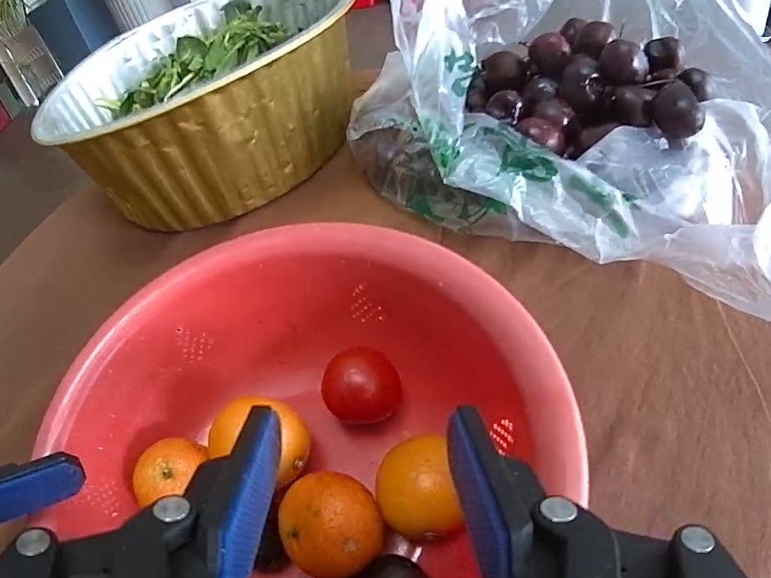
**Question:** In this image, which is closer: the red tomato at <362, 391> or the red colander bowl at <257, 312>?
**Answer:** The red tomato is nearer the lens.

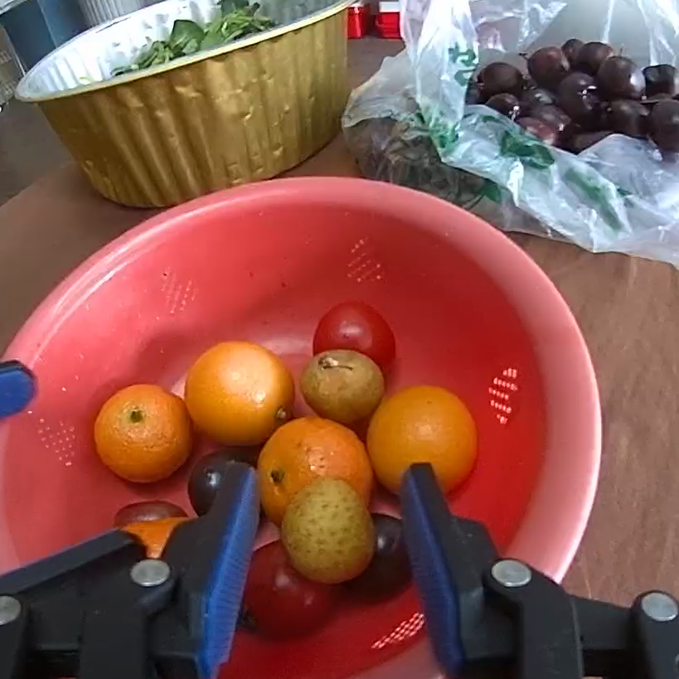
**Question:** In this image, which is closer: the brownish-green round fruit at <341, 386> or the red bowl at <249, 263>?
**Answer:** The brownish-green round fruit is nearer the lens.

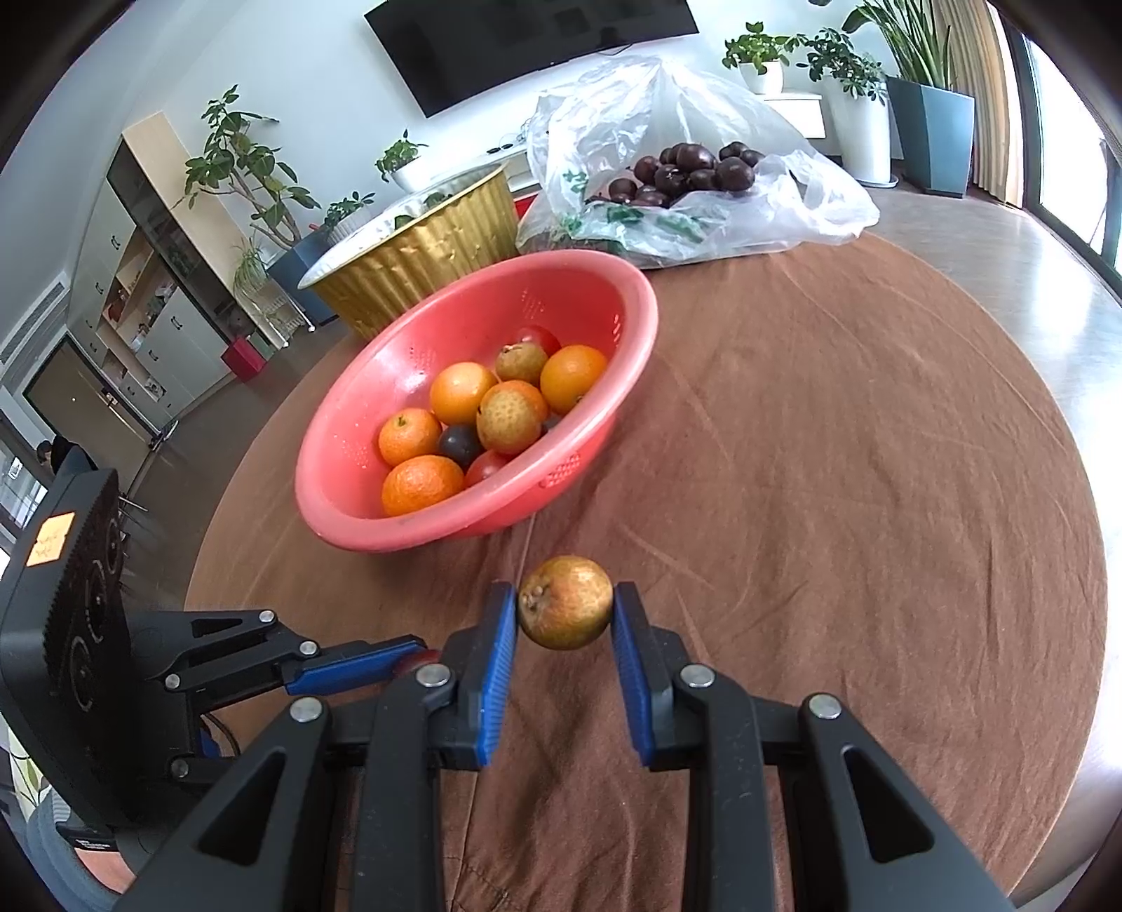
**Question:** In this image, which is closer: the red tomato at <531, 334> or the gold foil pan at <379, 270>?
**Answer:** The red tomato is nearer the lens.

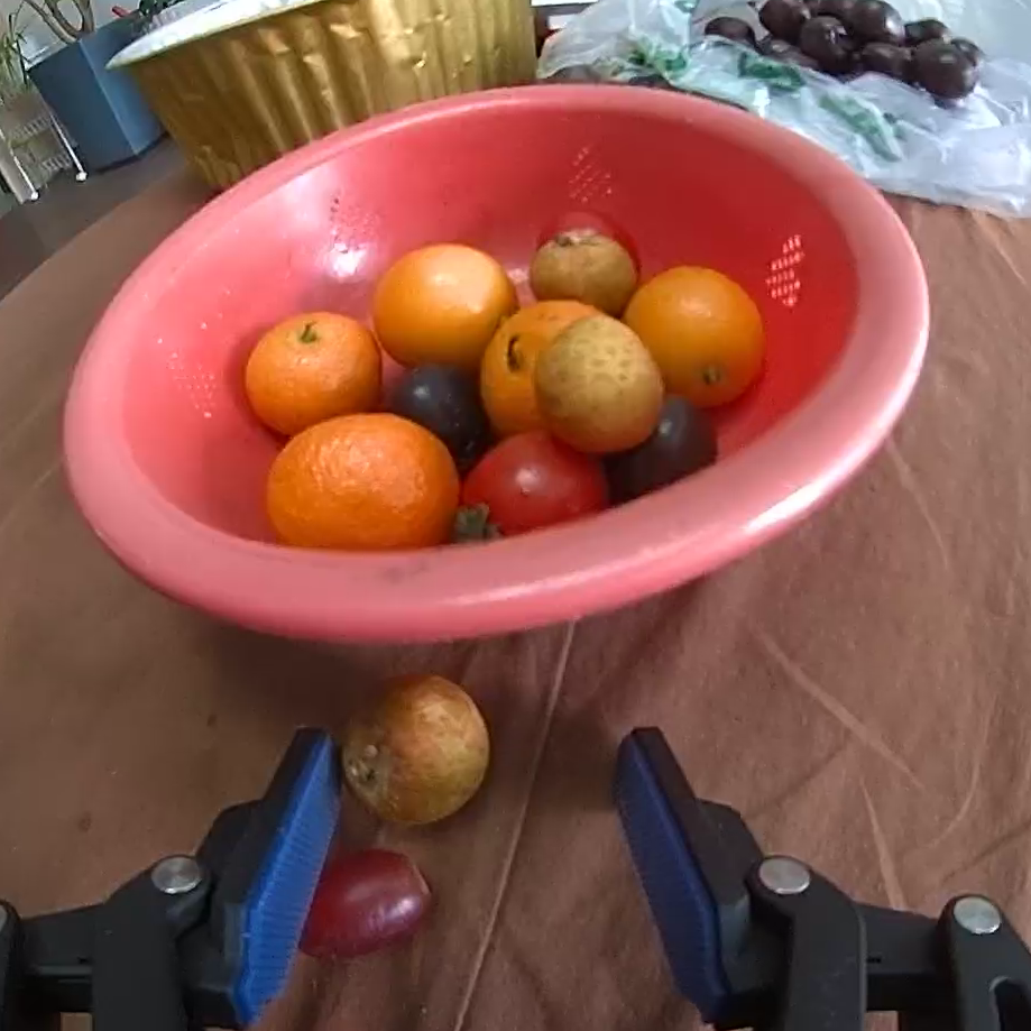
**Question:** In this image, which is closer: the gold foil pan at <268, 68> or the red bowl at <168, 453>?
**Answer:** The red bowl is nearer the lens.

